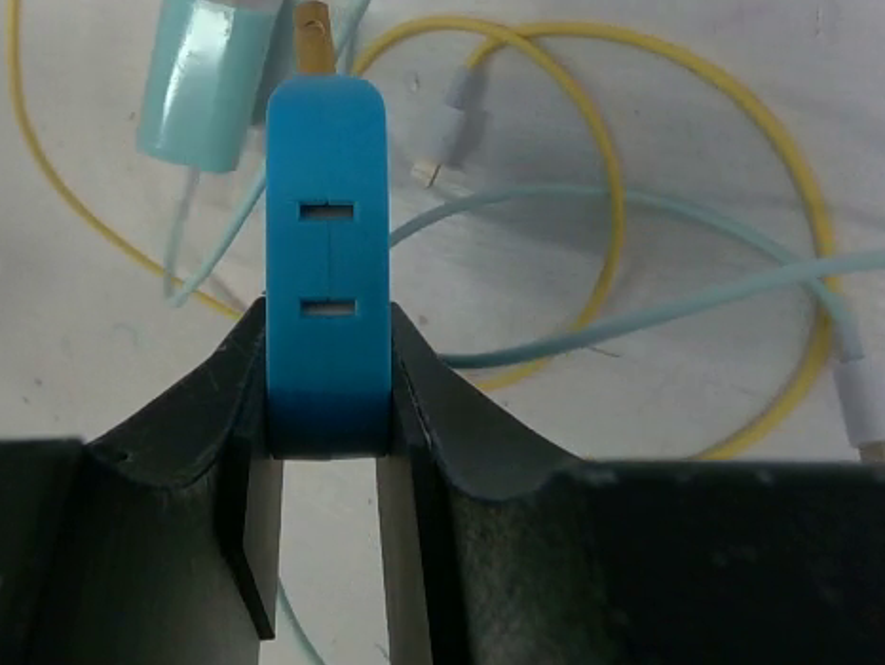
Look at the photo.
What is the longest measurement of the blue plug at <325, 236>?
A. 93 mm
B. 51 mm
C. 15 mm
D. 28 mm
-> B
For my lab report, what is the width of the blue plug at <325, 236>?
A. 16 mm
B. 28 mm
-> A
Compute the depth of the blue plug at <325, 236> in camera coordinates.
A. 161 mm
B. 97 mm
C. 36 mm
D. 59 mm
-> B
